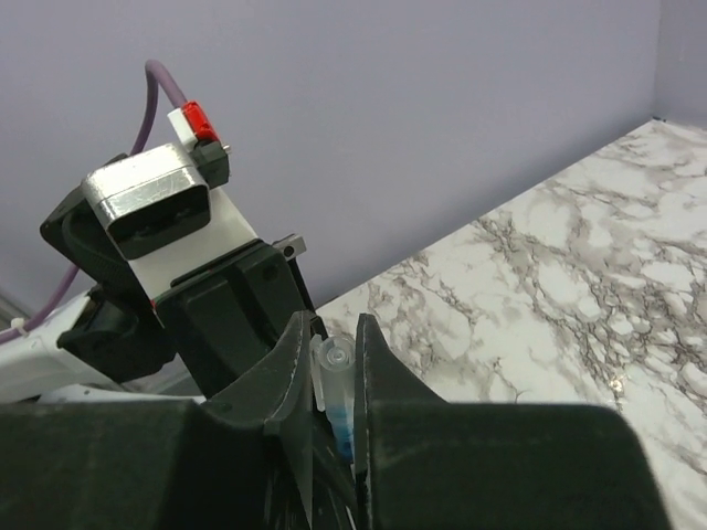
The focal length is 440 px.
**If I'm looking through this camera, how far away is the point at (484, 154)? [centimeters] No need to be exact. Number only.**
71

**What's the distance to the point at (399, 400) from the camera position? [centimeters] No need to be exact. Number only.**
8

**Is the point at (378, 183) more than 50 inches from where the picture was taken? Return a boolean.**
false

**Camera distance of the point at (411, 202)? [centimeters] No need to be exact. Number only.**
71

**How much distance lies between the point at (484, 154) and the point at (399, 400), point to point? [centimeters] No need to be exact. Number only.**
69

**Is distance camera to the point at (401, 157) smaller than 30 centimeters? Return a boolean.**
false

